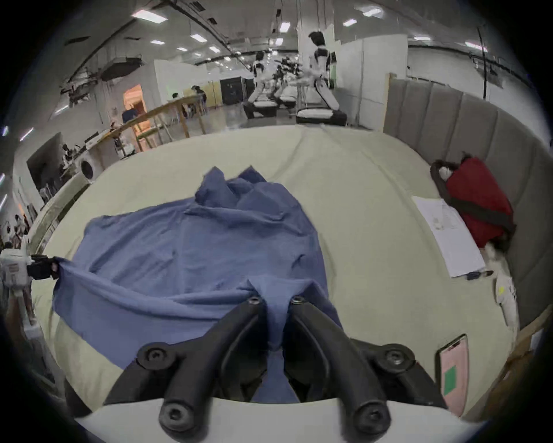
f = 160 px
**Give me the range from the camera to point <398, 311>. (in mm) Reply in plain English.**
From the look of it, point <398, 311> is 147 mm from the camera.

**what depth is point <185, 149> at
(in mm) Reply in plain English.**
The depth of point <185, 149> is 649 mm.

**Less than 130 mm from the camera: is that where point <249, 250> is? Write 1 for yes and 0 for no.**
0

